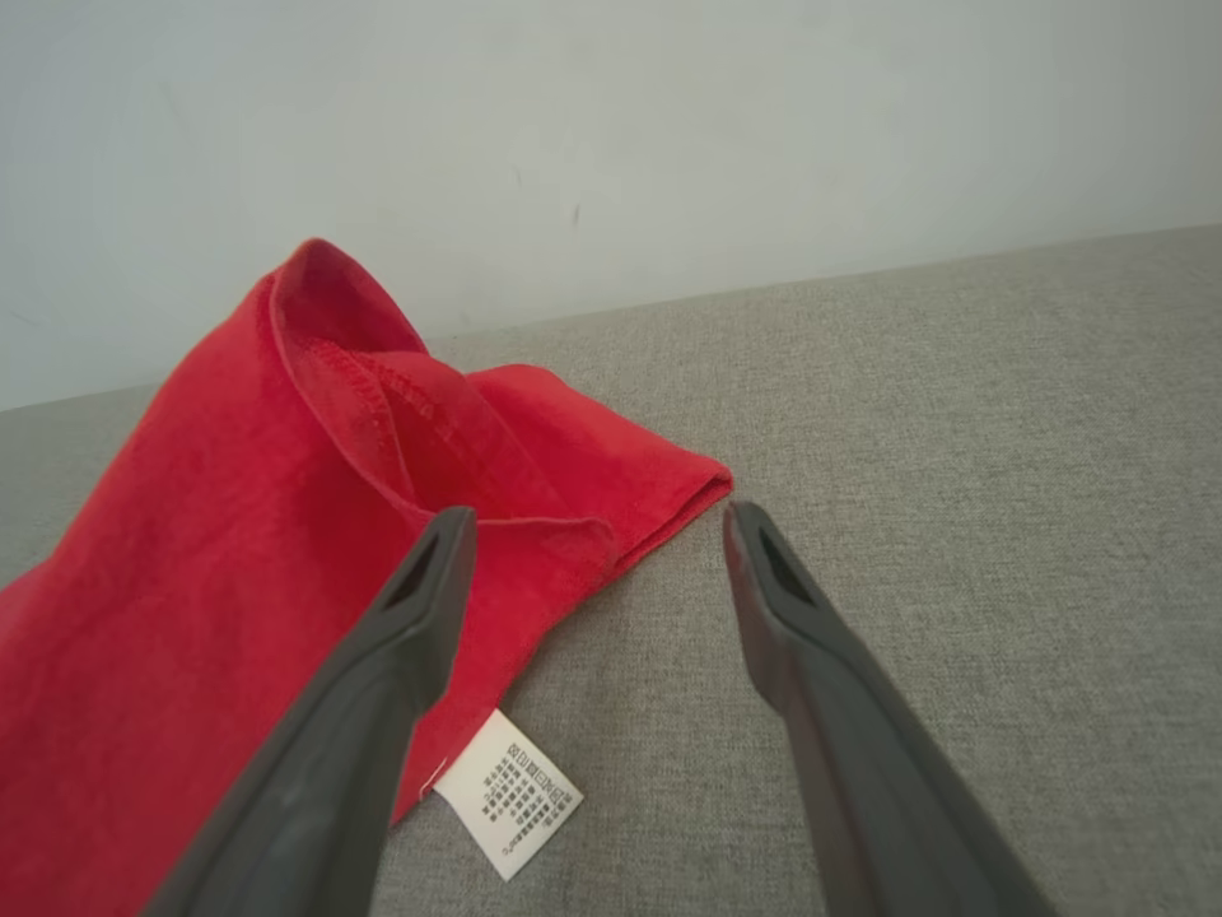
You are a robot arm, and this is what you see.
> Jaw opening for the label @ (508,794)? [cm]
3.0cm
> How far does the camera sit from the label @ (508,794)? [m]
0.148m
